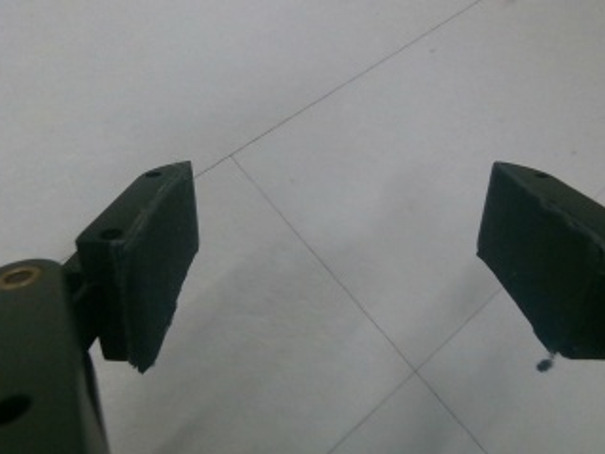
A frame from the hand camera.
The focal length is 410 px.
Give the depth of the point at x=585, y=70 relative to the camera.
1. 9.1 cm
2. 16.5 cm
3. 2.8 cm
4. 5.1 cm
2
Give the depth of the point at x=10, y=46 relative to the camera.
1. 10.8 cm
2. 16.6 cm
2
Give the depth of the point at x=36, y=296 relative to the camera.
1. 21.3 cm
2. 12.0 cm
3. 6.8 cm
3
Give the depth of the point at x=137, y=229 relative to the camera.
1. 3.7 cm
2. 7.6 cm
2
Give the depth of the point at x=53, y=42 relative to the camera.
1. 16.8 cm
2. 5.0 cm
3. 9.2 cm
1
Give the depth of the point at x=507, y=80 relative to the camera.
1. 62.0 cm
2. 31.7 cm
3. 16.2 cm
3
